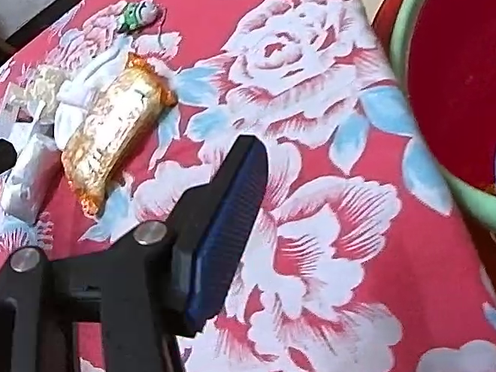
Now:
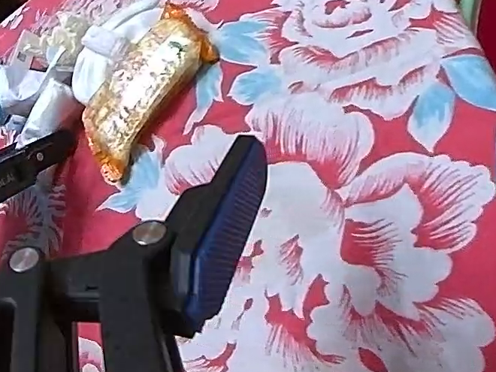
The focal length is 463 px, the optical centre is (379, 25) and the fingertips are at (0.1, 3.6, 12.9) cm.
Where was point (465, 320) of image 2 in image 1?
[376, 322]
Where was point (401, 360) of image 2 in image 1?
[324, 357]
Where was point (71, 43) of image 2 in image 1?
[51, 95]
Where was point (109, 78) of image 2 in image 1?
[82, 123]
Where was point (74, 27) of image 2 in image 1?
[53, 79]
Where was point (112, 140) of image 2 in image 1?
[88, 178]
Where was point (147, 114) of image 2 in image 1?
[117, 154]
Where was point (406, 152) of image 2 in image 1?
[327, 176]
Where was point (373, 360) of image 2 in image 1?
[301, 358]
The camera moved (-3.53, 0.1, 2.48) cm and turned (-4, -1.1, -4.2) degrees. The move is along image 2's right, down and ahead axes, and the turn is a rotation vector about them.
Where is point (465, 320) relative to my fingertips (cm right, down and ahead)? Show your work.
Same point in image 1: (376, 322)
Lens distortion: too large to triangulate
Depth by eye ~ 13.1 cm
Right of the camera ~ 2.9 cm
Down from the camera ~ 9.9 cm
Offset = (right, down, depth) - fingertips = (2.9, 9.9, 13.1) - (0.1, 3.6, 12.9) = (2.8, 6.3, 0.2) cm
Would closing now pinch that exact spot? no
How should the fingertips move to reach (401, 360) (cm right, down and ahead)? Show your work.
Same point in image 1: (324, 357)
Lens distortion: too large to triangulate
Depth by eye ~ 12.9 cm
Right of the camera ~ 0.8 cm
Down from the camera ~ 11.5 cm
Offset = (right, down, depth) - fingertips = (0.8, 11.5, 12.9) - (0.1, 3.6, 12.9) = (0.7, 7.9, 0.0) cm
Would closing now pinch that exact spot? no
